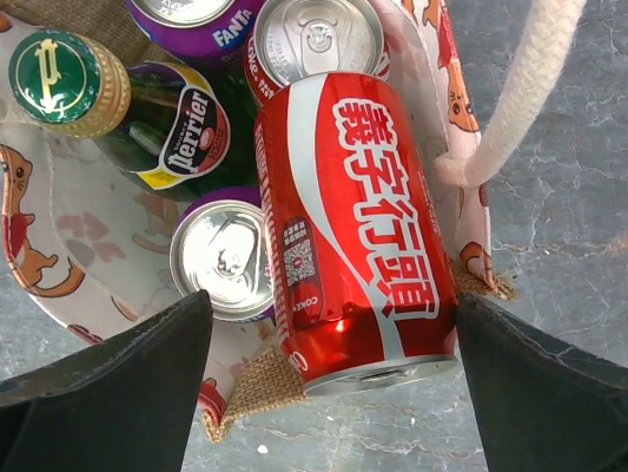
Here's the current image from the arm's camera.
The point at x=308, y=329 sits 14.0 cm from the camera.
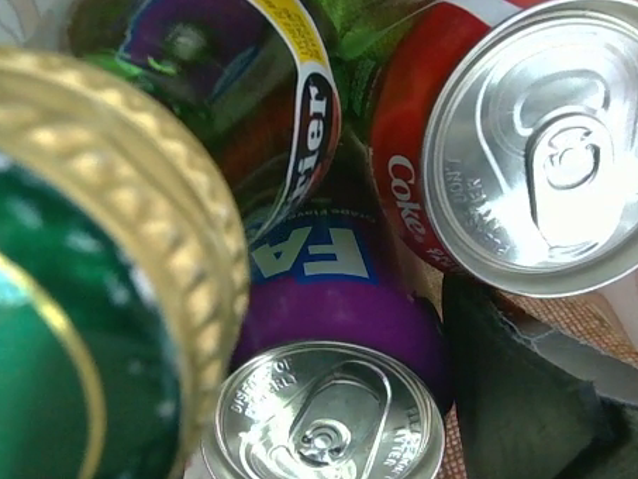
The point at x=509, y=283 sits 10.5 cm from the camera.
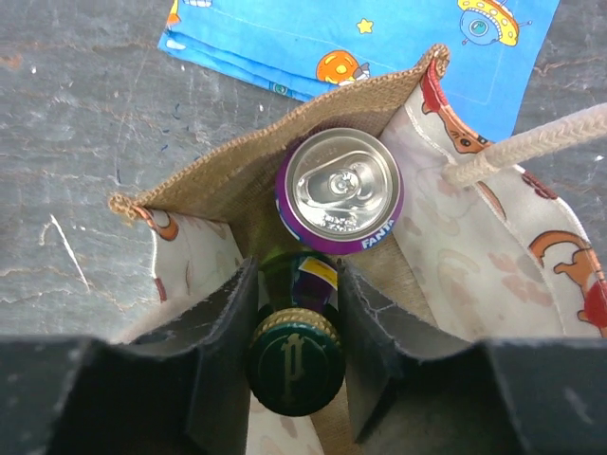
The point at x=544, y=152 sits 12.2 cm from the camera.
